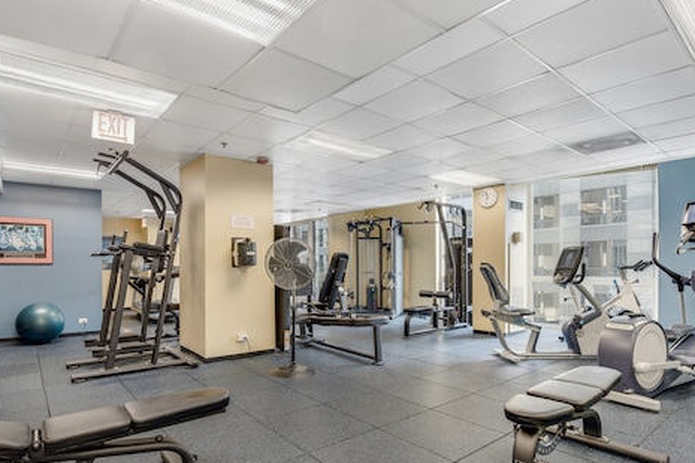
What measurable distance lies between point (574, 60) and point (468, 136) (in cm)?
172

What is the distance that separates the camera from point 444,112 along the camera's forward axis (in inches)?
164

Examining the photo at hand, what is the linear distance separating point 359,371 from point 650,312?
16.7 feet

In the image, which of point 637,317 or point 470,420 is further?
point 637,317

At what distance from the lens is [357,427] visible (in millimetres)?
3026

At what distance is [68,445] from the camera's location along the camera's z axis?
5.28 ft

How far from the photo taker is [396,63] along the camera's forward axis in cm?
314

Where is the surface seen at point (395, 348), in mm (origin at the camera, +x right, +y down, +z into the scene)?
(722, 1843, 6112)

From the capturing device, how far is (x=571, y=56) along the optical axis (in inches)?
125

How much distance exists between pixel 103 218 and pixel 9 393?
8.65 meters

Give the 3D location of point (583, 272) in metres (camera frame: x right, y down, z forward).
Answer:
(3.01, 0.56, 5.34)

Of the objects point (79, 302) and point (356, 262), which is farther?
point (356, 262)

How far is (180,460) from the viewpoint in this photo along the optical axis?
2.33m

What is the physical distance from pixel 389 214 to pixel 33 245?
26.4 feet

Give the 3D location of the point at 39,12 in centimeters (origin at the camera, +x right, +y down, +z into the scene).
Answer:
(-180, -126, 229)

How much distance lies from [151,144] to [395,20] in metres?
3.43

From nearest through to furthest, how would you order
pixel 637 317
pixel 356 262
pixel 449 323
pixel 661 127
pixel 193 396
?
1. pixel 193 396
2. pixel 637 317
3. pixel 661 127
4. pixel 449 323
5. pixel 356 262

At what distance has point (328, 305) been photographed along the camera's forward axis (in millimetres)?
5719

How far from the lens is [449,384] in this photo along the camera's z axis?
4.26 m

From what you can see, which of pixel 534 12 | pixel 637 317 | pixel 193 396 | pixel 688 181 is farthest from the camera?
pixel 688 181

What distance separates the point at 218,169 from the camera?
5324 mm

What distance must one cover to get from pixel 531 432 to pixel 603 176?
22.7 ft

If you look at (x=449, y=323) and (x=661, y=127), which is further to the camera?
(x=449, y=323)
